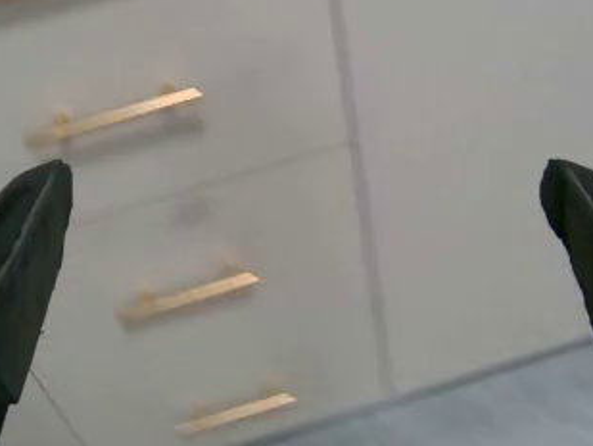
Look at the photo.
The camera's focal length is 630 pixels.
Q: How much distance separates the camera from point (473, 18)?
A. 275 millimeters B. 1272 millimeters C. 592 millimeters D. 2735 millimeters
A: C.
Q: Compare the depth of point (219, 164) and point (204, 366); which is closer to the camera?
A. point (219, 164) B. point (204, 366)
A: A.
Q: Camera-to-point (342, 187) range?
A. 1915 millimeters B. 1139 millimeters C. 677 millimeters
A: C.
Q: What's the distance to point (104, 120) from the camera position?
A. 532 millimeters B. 819 millimeters
A: A.
Q: How far apart are point (118, 439) and point (473, 18) in real space, point to point?
A. 1231 millimeters B. 678 millimeters
A: B.
Q: I'm checking: point (448, 81) further than 460 millimeters from the camera?
A. No B. Yes
A: B.
